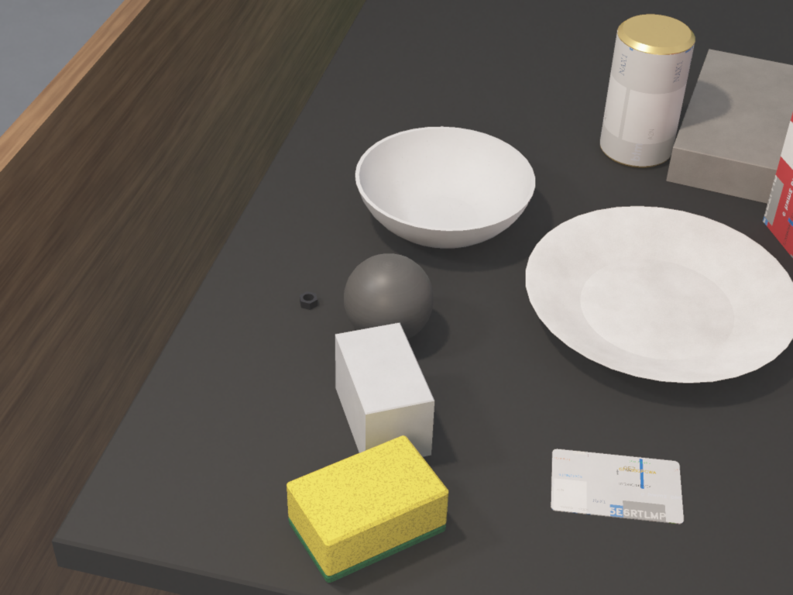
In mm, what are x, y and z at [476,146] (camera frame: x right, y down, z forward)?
(69, -130, 1059)

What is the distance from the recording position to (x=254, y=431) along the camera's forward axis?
0.847 m

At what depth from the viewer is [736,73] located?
1.160 m

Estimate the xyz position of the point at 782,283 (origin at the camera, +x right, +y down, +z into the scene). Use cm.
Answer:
(29.9, -1.1, 94.8)

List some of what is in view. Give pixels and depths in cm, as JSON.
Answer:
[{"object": "bowl", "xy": [444, 185], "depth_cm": 106.3}, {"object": "nut", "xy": [308, 300], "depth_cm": 95.3}]

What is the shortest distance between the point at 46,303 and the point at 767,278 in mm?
556

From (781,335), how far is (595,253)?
0.165 meters

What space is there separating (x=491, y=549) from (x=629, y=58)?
468 millimetres

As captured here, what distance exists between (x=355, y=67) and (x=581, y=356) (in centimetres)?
45.3

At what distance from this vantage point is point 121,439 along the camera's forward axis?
2.751 feet

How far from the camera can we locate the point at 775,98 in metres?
1.128

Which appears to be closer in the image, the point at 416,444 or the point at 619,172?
the point at 416,444

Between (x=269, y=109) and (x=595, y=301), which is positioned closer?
(x=595, y=301)

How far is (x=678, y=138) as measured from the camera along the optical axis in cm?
107.4

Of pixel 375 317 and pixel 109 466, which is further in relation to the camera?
pixel 375 317

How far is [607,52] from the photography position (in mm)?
1260

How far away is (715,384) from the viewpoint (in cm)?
89.3

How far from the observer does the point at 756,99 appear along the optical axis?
1.126 m
